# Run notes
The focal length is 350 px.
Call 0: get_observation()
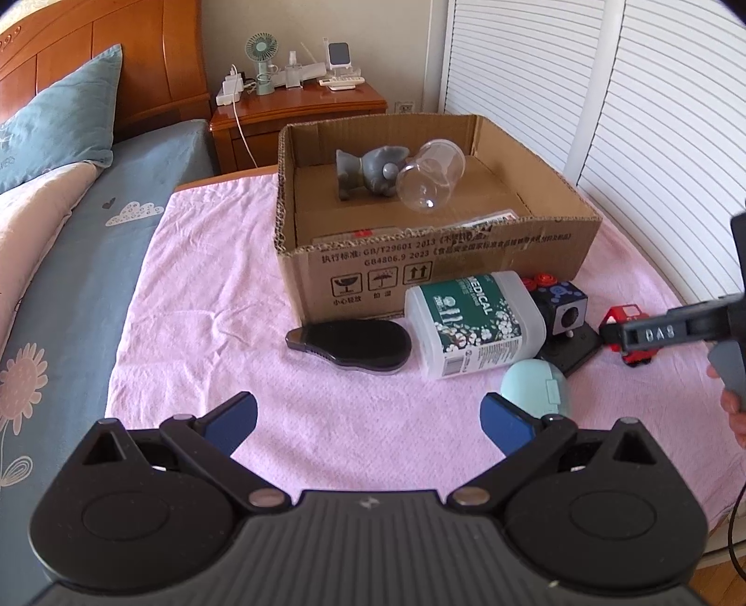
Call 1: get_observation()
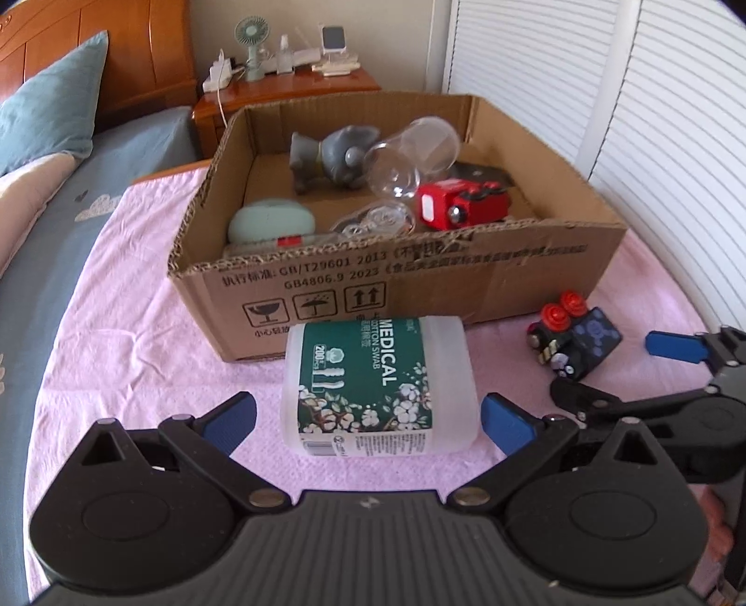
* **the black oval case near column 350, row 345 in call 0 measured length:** 8.7 cm
